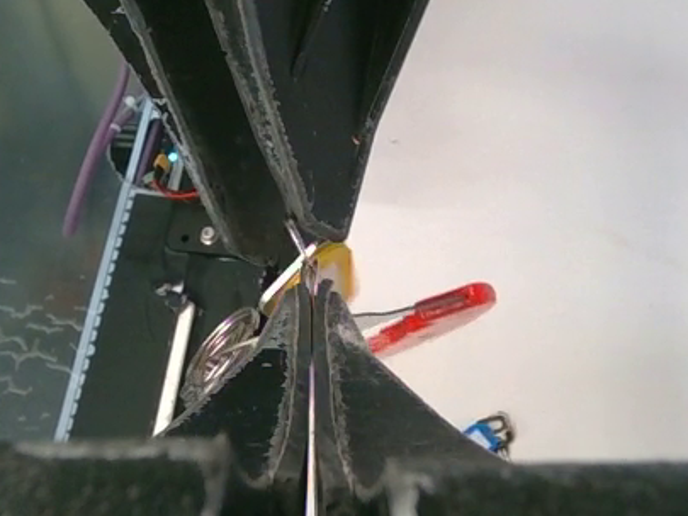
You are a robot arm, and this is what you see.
Find the depth of the point at column 471, row 192.
about 578mm
From where the camera is, is the point at column 126, row 150 the more distant one compared to the point at column 602, row 369? True or false?
true
If I'm looking through this camera, how far away is the point at column 146, row 155?
about 601mm
Estimate the camera's range to the point at column 641, row 199.
about 570mm
depth from camera for the point at column 563, row 306
about 541mm
Find the depth of the point at column 571, row 404.
about 515mm
Compute the norm of the vector from the point at column 602, row 369 to the point at column 571, row 404.
about 35mm
